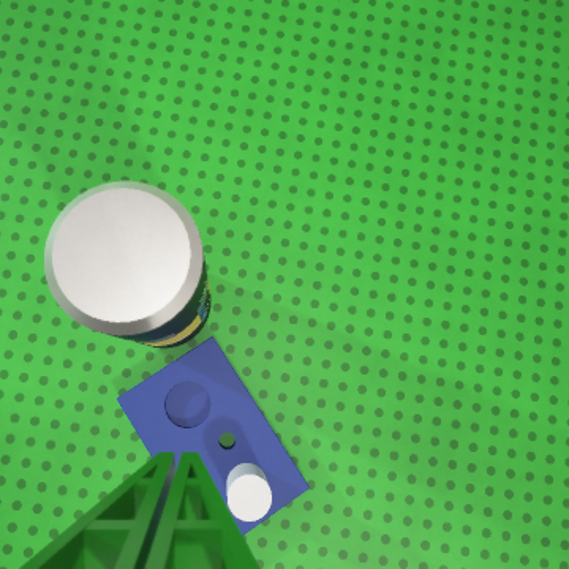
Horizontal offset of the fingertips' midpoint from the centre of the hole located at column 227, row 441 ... 0.7 inches
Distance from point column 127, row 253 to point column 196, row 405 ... 5.6 inches
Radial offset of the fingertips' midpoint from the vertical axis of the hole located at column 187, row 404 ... 0.4 inches
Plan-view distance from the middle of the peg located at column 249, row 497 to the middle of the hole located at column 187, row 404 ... 2.1 inches
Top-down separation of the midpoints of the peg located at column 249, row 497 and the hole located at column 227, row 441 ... 1.0 inches
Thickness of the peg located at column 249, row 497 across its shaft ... 0.8 inches
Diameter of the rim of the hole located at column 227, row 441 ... 0.4 inches
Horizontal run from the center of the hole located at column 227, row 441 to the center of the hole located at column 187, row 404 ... 1.1 inches
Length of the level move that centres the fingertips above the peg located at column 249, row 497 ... 1.7 inches
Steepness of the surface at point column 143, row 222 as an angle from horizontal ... 0 degrees
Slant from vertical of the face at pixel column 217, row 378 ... 90 degrees
